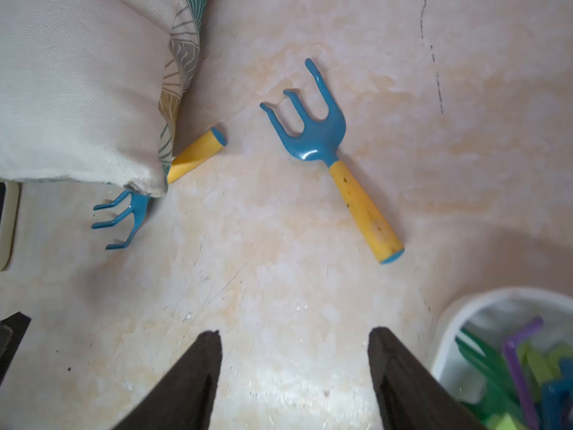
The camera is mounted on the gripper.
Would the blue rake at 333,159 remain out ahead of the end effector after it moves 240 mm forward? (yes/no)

no

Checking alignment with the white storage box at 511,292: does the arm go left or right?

right

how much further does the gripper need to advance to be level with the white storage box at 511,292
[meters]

approximately 0.048 m

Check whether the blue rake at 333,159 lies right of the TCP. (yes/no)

yes

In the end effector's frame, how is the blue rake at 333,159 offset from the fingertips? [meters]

right 0.042 m / up 0.021 m / forward 0.187 m

